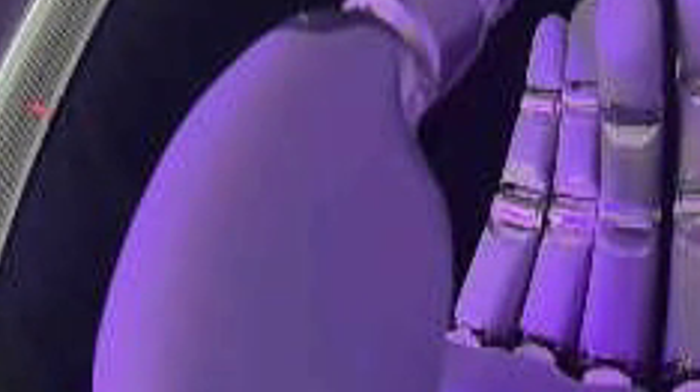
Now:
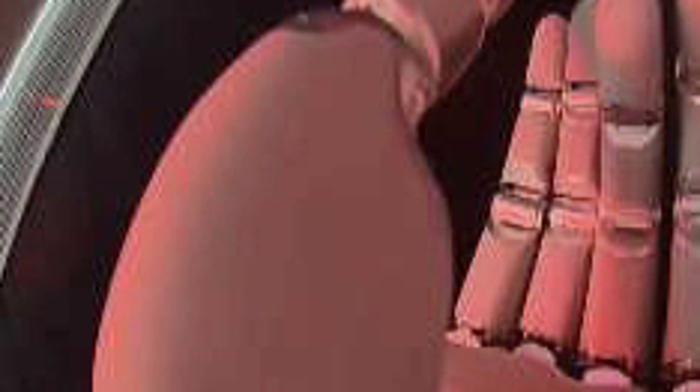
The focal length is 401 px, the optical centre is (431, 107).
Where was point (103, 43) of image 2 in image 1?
[90, 48]
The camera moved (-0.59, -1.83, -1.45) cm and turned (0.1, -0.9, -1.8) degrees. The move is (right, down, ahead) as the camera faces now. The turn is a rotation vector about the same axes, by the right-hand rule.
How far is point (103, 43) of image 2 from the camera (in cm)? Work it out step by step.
Same point in image 1: (90, 48)
Lens distortion: too large to triangulate
Estimated depth ≈ 113.1 cm
